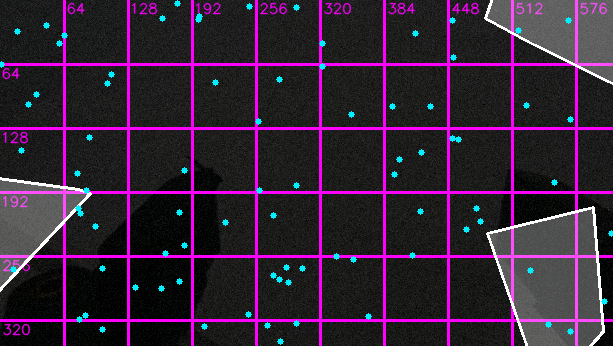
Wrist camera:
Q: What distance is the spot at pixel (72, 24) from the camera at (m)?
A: 0.362 metres
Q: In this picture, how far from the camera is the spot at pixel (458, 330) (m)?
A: 0.151 metres
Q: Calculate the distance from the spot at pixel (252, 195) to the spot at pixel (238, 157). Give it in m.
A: 0.030 metres
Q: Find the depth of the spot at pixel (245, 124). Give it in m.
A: 0.242 metres
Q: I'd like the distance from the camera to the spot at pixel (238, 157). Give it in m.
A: 0.226 metres
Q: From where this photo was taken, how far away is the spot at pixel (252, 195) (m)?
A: 0.206 metres
